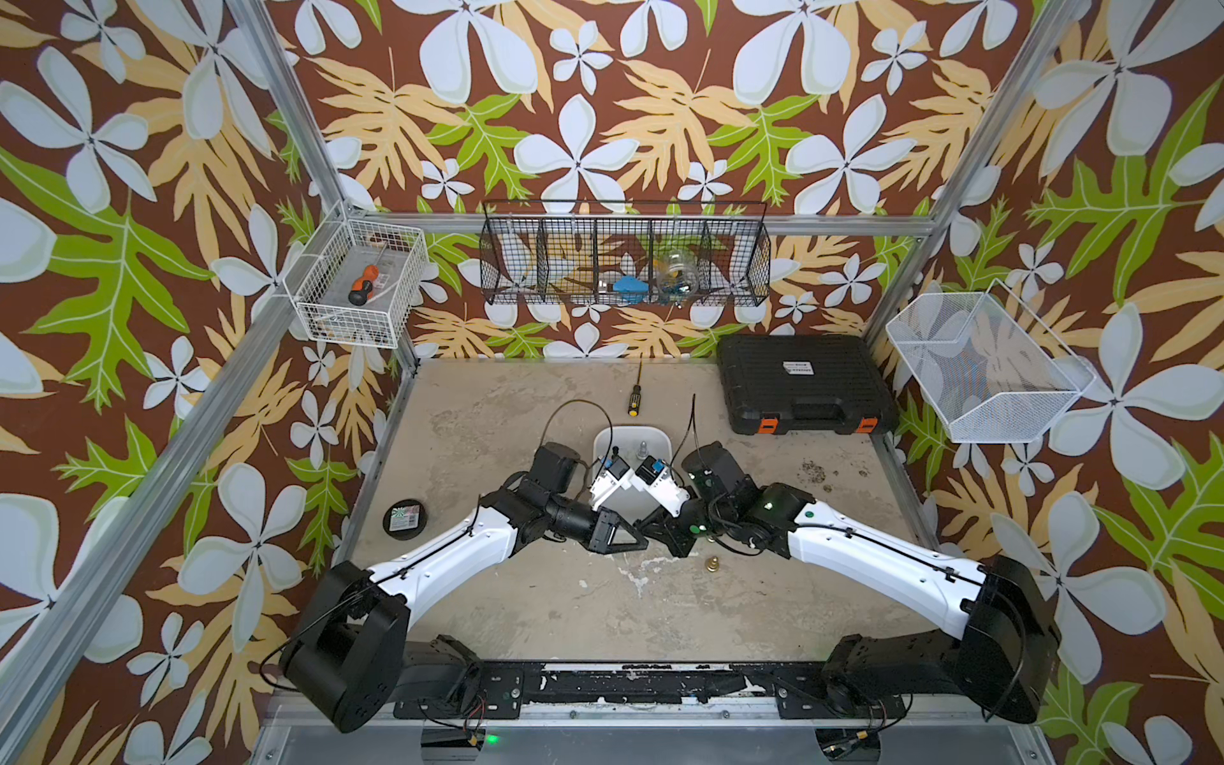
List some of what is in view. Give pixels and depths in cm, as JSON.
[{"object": "black wire basket", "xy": [554, 252], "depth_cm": 99.7}, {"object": "clear bottle in basket", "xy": [681, 262], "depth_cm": 93.5}, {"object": "black yellow screwdriver", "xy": [635, 398], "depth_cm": 112.5}, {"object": "black tool case", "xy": [784, 384], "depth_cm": 111.1}, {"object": "red black screwdriver", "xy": [361, 290], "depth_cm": 80.6}, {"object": "white wire basket", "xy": [348, 240], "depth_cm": 92.6}]
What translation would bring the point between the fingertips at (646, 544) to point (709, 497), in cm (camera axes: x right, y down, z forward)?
7.8, -9.5, -10.7
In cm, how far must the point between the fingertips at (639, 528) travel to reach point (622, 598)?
17.0
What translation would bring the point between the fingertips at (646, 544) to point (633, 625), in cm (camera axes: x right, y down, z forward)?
-1.5, 16.8, 8.7
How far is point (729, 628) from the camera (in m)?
0.82
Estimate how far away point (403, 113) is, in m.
0.81
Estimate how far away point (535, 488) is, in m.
0.67
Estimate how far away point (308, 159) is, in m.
0.84
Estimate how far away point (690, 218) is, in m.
0.93
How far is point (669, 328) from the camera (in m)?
1.20
